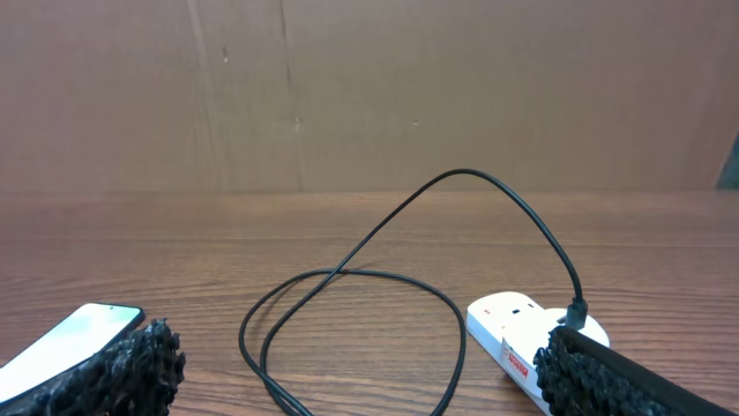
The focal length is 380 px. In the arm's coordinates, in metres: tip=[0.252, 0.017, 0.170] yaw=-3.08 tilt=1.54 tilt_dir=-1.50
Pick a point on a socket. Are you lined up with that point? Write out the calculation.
Socket: pixel (515, 329)
Where the gripper would land if it went straight down: below the picture
Gap right in the picture ≈ 0.102 m
Gap up in the picture ≈ 0.137 m
Picture right, in the arm's axes = (cos(yaw), sin(yaw)) = (cos(-3.08), sin(-3.08)) = (-0.998, -0.062)
Picture up, in the arm's axes = (-sin(yaw), cos(yaw)) = (0.062, -0.998)
Move = gap right × picture right + gap up × picture up = 0.102 × (-0.998, -0.062) + 0.137 × (0.062, -0.998) = (-0.093, -0.143) m
New position = tip + move = (0.252, 0.017) + (-0.093, -0.143) = (0.159, -0.126) m
Distance to move = √((-0.093)² + (-0.143)²) = 0.171 m
Lined up (within 0.02 m)? 0.171 ≥ 0.02, so no
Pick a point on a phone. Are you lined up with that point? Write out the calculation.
Phone: pixel (75, 335)
Where the gripper would land if it went straight down: below the picture
Gap right in the picture ≈ -0.282 m
Gap up in the picture ≈ 0.185 m
Picture right, in the arm's axes = (cos(yaw), sin(yaw)) = (cos(-3.08), sin(-3.08)) = (-0.998, -0.062)
Picture up, in the arm's axes = (-sin(yaw), cos(yaw)) = (0.062, -0.998)
Move = gap right × picture right + gap up × picture up = -0.282 × (-0.998, -0.062) + 0.185 × (0.062, -0.998) = (0.293, -0.167) m
New position = tip + move = (0.252, 0.017) + (0.293, -0.167) = (0.545, -0.150) m
Distance to move = √(0.293² + (-0.167)²) = 0.337 m
Lined up (within 0.02 m)? 0.337 ≥ 0.02, so no
